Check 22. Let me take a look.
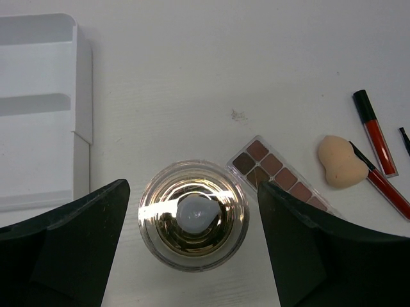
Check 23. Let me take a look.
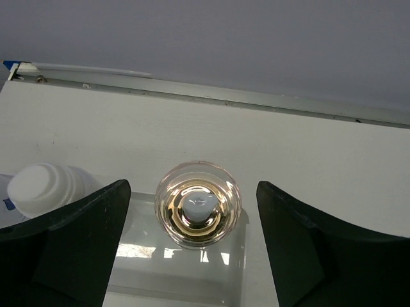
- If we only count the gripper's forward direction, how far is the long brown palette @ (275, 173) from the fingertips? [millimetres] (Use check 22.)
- 72mm.
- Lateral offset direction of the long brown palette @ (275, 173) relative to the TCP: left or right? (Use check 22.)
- Right.
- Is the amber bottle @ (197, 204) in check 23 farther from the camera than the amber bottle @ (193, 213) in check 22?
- Yes.
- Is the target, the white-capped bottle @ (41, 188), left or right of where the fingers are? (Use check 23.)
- Left.
